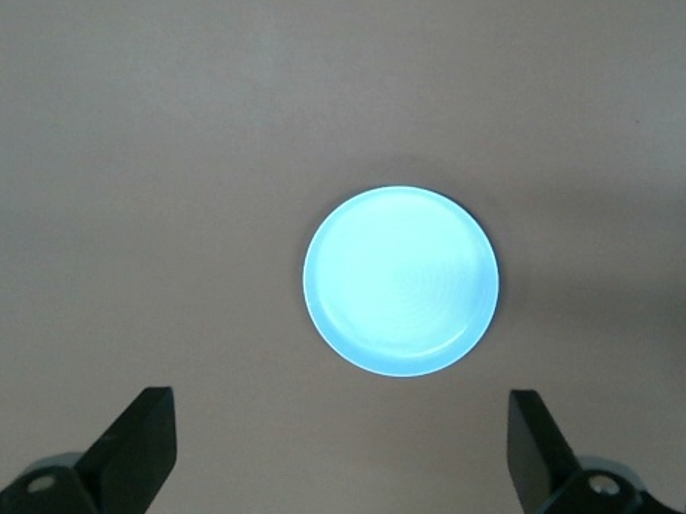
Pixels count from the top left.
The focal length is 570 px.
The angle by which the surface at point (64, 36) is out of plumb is 90°.
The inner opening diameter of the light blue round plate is 17.3 cm.
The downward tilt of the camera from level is 75°.
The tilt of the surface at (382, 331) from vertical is 88°.
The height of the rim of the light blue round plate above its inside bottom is 1.1 cm.
